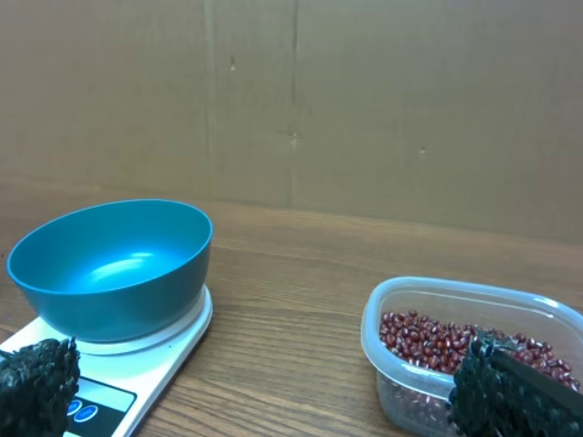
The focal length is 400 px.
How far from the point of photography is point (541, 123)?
525 mm

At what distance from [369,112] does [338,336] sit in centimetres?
33.7

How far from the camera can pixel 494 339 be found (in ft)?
1.056

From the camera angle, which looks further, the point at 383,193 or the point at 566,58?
the point at 383,193

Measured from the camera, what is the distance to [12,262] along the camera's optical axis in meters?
0.303

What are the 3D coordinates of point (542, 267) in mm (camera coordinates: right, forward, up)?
(315, 508, -62)

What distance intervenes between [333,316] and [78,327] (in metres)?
0.238

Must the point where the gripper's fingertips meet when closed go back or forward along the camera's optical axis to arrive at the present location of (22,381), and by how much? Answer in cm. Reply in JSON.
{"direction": "back", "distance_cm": 2.3}

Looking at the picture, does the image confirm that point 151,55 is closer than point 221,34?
No

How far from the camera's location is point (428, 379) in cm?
24.4

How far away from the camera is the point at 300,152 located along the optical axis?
0.624m

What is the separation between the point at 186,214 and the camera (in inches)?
15.54

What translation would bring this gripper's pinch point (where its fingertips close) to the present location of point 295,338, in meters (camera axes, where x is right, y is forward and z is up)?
(0.009, 0.283, -0.080)

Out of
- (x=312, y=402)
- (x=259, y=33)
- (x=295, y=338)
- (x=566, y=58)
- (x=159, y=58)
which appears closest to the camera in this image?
(x=312, y=402)

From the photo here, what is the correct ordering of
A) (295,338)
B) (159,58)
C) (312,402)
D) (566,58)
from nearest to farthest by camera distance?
(312,402) < (295,338) < (566,58) < (159,58)

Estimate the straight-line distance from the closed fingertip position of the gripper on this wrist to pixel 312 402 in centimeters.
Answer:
24.5

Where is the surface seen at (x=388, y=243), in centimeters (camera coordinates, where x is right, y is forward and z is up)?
(13.4, 55.7, -3.5)

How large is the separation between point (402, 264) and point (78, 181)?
0.636 m

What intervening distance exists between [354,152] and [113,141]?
1.433 ft

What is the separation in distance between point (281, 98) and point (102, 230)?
332mm

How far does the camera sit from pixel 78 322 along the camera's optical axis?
0.280 m

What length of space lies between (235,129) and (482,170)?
377 mm

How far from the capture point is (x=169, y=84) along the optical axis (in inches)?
25.09

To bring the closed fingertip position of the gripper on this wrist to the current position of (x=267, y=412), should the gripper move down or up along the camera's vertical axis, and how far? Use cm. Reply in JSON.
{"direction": "down", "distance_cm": 11.5}

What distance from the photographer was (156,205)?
0.408m

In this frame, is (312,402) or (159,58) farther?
(159,58)

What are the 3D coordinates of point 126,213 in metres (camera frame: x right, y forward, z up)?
(-0.175, 0.409, 0.006)
